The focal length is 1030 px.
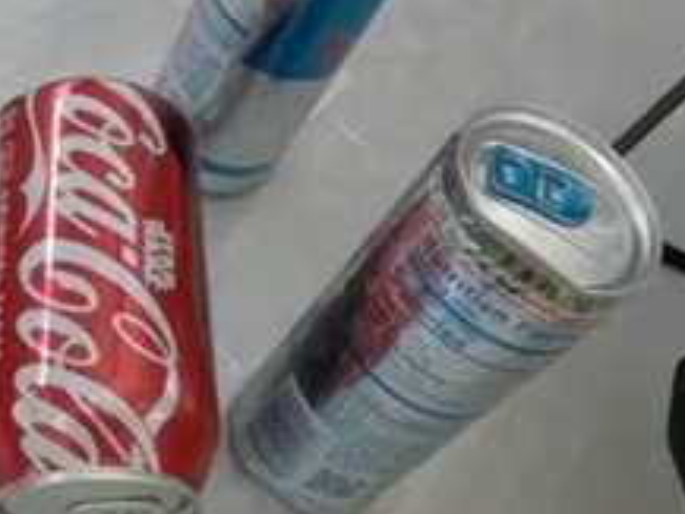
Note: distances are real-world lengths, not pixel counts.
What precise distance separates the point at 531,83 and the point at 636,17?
0.358 feet

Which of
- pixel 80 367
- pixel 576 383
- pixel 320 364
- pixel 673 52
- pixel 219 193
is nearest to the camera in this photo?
pixel 80 367

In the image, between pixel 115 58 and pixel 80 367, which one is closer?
pixel 80 367

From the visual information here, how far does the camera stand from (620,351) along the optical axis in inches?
16.35

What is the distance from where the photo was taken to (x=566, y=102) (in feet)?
1.604

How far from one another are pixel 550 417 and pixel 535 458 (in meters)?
0.020

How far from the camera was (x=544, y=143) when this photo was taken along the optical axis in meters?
0.240

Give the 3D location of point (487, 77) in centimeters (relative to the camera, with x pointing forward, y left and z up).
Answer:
(47.4, -6.4, 8.2)

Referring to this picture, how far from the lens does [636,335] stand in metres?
0.424

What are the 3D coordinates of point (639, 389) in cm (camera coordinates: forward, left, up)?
(40.9, -11.1, -5.0)

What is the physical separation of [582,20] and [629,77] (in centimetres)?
3.9

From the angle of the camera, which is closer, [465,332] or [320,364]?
[465,332]

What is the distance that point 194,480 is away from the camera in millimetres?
245

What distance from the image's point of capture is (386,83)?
441 millimetres

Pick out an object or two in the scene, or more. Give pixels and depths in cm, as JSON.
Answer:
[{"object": "red cola can", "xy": [93, 310], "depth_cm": 24.3}]

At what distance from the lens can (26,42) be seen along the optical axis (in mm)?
364

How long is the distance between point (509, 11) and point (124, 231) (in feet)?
1.012

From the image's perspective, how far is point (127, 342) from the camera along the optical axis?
242 millimetres
